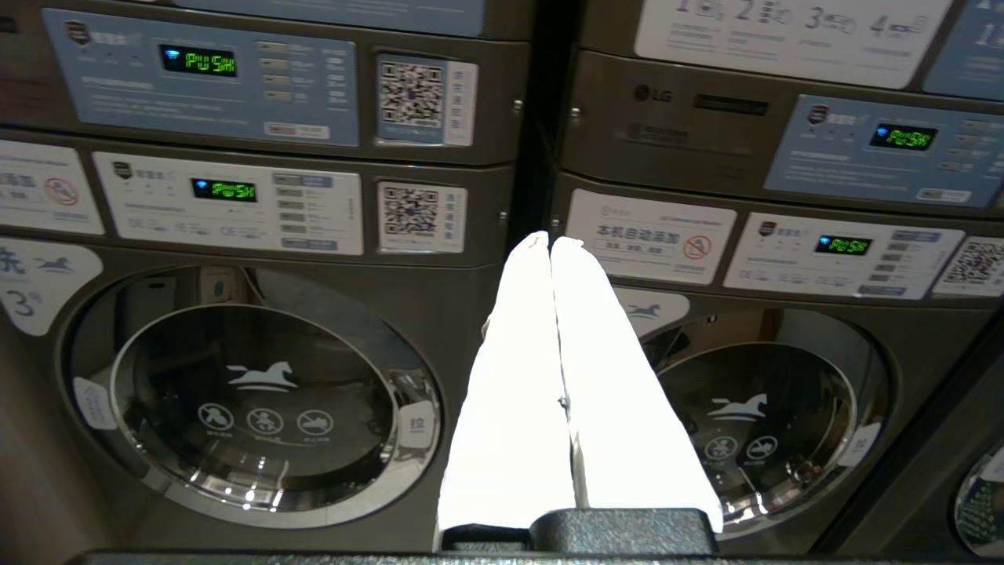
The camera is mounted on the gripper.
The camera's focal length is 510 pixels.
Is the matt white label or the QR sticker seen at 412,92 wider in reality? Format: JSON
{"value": "matt white label"}
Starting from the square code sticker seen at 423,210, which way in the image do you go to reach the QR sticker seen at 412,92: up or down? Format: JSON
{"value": "up"}
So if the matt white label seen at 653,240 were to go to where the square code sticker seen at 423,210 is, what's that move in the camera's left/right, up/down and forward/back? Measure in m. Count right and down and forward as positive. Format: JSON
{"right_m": -0.278, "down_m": -0.034, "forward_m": -0.018}
